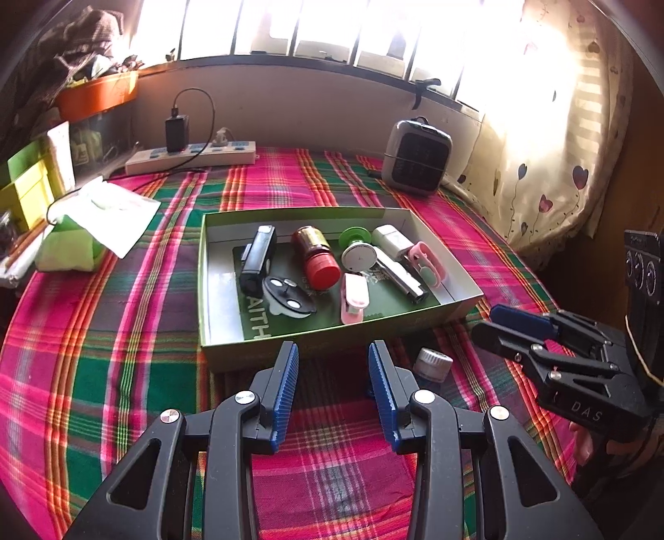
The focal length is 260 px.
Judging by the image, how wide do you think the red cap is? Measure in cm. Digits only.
2.7
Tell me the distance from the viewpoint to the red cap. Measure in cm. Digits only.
20.3
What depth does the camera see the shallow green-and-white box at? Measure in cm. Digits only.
18.4
